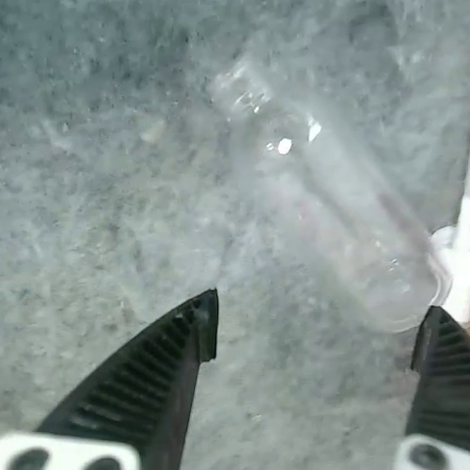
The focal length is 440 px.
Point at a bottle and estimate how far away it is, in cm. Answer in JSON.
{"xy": [308, 171], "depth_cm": 18.0}
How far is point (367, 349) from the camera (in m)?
0.216
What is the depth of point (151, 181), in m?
0.175
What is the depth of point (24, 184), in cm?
17.2
